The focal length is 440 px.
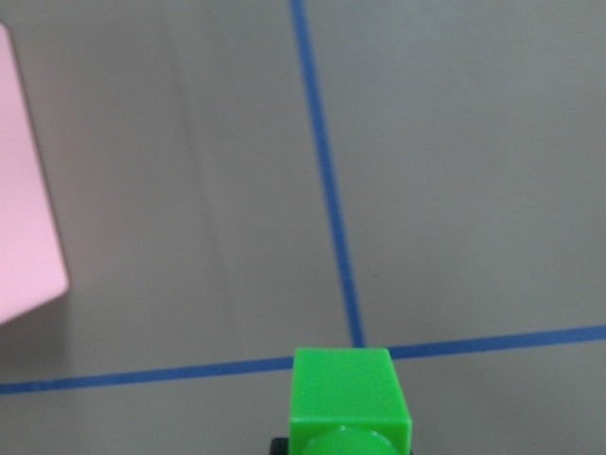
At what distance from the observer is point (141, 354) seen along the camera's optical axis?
1.175 ft

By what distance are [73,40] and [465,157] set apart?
30.9 centimetres

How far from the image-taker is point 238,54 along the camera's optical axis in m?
0.317

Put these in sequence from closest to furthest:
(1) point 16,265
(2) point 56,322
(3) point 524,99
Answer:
(3) point 524,99, (1) point 16,265, (2) point 56,322

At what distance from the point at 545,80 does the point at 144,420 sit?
393mm

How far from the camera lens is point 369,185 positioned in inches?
12.14

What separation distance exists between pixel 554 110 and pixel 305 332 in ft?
0.745

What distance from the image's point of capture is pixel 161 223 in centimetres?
34.3

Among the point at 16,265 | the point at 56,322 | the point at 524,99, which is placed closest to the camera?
the point at 524,99

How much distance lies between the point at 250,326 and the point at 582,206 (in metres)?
0.246

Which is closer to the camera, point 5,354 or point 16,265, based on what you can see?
point 16,265

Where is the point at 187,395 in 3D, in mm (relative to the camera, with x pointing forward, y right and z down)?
(354, -95, 137)

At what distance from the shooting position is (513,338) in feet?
0.985

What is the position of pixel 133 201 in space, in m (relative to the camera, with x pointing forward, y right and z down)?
(0.345, -0.134, -0.019)

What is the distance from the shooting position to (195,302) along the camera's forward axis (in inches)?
13.54

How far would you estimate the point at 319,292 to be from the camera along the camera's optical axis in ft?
1.061

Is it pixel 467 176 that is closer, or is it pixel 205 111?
pixel 467 176

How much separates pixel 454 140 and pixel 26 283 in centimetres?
32.3

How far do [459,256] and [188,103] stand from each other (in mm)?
225

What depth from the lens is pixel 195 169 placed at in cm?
33.2

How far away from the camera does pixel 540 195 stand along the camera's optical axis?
288 mm

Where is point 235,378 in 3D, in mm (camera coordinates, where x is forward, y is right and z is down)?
(344, -54, 120)

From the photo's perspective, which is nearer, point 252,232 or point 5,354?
point 252,232
